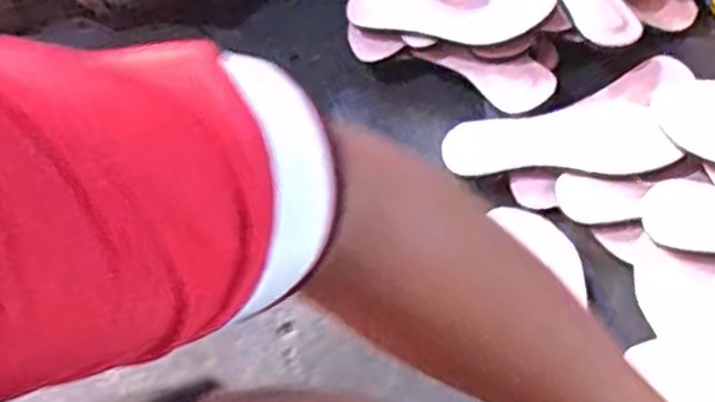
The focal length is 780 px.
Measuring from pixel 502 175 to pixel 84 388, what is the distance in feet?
1.598

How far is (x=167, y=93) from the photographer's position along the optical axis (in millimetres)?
260

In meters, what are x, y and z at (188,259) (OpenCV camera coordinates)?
(-0.051, 0.018, 0.250)

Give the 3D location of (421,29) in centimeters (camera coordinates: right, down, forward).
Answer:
(7.2, -19.2, 86.0)

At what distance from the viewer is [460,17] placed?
0.848 m

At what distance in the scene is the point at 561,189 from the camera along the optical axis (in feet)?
2.460

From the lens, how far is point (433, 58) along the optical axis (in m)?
0.865

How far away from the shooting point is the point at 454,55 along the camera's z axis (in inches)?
33.45

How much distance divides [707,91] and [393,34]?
34.8cm

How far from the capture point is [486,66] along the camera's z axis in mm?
839

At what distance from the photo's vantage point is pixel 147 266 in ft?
0.781

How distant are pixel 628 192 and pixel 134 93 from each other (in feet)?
1.871

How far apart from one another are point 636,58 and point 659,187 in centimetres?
20.8

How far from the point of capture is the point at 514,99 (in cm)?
83.3

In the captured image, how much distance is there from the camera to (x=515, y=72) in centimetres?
82.9

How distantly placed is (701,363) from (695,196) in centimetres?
15.6

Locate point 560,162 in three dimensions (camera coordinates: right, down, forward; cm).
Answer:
(20.3, -3.9, 75.4)

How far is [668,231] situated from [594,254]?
0.073 metres
